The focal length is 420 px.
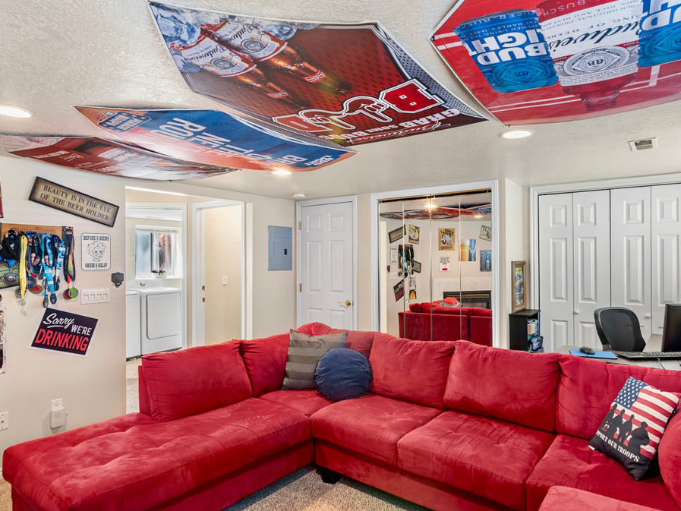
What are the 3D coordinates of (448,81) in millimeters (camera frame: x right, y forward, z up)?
(446, 1730, 717)

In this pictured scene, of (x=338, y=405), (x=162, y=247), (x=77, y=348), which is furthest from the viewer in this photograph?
(x=162, y=247)

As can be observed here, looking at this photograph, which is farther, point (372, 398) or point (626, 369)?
point (372, 398)

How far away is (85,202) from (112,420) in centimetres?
179

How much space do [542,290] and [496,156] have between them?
210 cm

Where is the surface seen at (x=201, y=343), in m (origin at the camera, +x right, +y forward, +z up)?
(-1.80, 5.56, -1.14)

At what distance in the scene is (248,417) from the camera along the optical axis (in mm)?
2629

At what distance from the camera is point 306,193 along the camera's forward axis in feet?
16.3

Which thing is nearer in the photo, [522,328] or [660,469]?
[660,469]

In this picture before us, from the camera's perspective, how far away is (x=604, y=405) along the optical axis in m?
2.17

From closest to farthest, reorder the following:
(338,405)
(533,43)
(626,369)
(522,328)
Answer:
1. (533,43)
2. (626,369)
3. (338,405)
4. (522,328)

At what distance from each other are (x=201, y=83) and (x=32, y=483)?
196 cm

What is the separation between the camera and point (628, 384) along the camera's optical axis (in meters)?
2.07

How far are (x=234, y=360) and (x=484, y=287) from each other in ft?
8.37

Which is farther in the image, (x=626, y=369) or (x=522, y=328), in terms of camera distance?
(x=522, y=328)

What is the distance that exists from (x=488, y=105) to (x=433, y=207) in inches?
104

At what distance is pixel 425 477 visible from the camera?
2.24 meters

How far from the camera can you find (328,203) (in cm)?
536

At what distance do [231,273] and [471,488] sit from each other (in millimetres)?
4388

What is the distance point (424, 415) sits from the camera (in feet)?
8.66

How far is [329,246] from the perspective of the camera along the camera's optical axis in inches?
212

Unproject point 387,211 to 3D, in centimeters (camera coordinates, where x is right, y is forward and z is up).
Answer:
(55, 493, 52)

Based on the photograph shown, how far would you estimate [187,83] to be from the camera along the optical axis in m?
1.76
